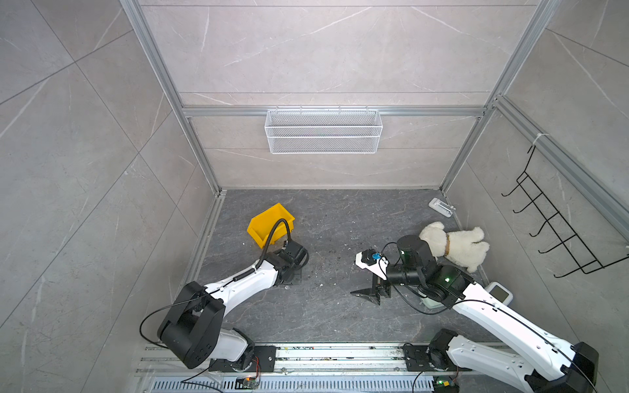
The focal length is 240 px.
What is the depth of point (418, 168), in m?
1.180
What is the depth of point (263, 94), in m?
0.899
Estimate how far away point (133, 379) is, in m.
0.719
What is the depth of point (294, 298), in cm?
87.7
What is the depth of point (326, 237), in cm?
104.2
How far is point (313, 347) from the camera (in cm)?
78.2
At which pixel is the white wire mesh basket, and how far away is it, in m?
(301, 134), 1.029 m
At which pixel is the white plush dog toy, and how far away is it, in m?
(463, 248), 0.913 m
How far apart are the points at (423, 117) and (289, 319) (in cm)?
94.0
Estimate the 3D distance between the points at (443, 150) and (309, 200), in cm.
67.5
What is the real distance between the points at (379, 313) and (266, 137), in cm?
76.3
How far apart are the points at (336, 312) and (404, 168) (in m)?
0.749
